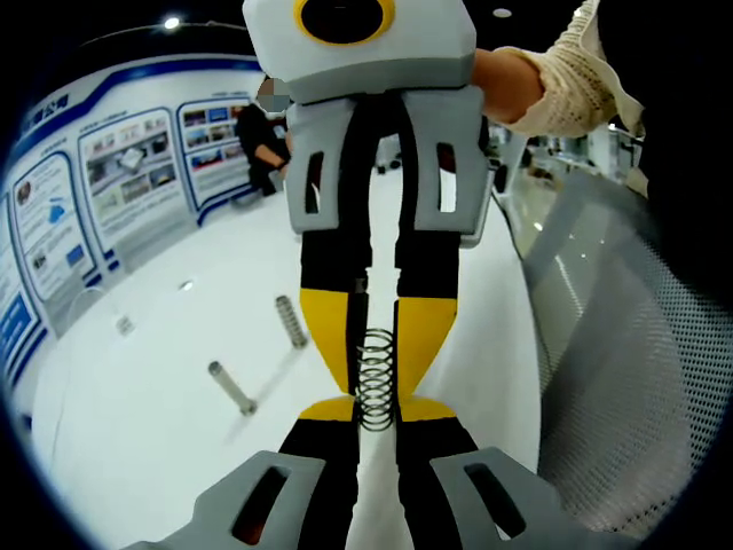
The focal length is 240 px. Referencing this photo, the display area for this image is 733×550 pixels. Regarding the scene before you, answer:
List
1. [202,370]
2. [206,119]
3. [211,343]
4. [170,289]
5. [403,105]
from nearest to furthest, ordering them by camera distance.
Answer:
[403,105], [202,370], [211,343], [170,289], [206,119]

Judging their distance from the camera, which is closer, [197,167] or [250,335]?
[250,335]

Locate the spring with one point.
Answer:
[376,378]

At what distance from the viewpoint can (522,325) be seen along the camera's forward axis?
0.683ft

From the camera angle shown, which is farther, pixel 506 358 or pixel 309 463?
pixel 506 358

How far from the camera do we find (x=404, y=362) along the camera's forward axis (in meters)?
0.084

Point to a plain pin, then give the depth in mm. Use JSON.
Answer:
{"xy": [233, 387], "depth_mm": 151}

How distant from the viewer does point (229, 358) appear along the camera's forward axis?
0.737 feet

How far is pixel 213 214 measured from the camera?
1.947 meters

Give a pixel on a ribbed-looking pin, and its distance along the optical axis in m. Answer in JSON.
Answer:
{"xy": [292, 321], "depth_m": 0.218}

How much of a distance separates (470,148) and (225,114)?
2762 mm

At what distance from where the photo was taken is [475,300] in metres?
0.255

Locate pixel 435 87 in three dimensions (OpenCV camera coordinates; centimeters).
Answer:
(2.5, -7.3, 6.9)

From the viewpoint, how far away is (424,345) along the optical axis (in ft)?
0.266

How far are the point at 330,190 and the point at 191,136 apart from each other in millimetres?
2480

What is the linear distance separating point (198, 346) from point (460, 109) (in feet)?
1.103

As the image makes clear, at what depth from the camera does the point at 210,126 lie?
1.616 m

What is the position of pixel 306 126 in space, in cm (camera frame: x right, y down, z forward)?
(-2.6, -6.4, 8.5)

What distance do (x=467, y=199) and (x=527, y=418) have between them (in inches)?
6.40

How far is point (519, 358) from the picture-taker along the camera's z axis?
0.583ft
